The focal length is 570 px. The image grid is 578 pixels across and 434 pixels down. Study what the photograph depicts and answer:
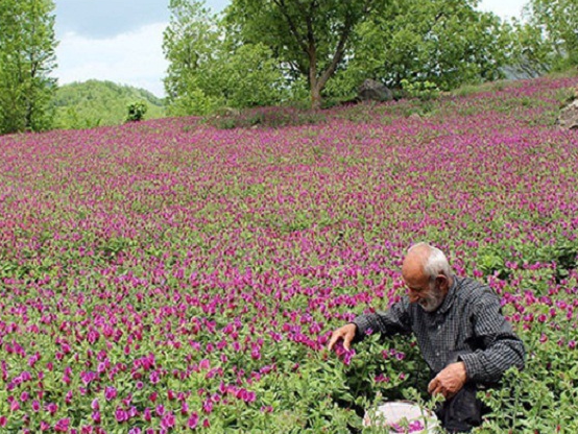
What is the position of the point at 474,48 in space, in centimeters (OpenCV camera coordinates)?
(1298, -1181, 3944)

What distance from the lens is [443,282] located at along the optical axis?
3.73 metres

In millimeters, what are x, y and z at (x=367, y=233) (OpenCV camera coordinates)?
(942, 193, 6762)

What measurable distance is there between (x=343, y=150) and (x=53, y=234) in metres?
7.16

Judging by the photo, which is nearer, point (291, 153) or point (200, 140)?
point (291, 153)

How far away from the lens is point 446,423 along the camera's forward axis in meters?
3.65

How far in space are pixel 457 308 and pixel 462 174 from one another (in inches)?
237

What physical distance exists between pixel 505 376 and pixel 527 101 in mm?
16847

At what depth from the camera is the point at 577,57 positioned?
58.6 m

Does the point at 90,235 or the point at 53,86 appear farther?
the point at 53,86

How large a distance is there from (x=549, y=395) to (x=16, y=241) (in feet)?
20.5

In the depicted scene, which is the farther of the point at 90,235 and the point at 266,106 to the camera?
the point at 266,106

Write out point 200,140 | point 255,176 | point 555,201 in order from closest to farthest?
point 555,201 → point 255,176 → point 200,140

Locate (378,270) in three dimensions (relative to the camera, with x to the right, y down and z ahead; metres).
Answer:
(0.84, 0.51, 5.36)

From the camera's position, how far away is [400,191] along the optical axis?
8.70 meters

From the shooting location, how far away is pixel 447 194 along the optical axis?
8.18 meters

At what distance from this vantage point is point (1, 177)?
1172cm

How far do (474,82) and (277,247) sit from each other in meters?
35.0

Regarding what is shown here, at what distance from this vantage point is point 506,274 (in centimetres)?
578

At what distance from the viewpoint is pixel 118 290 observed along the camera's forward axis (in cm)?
522

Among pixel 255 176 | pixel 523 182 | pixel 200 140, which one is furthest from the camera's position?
pixel 200 140

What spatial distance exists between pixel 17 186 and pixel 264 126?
910cm

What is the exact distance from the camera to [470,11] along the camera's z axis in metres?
40.6
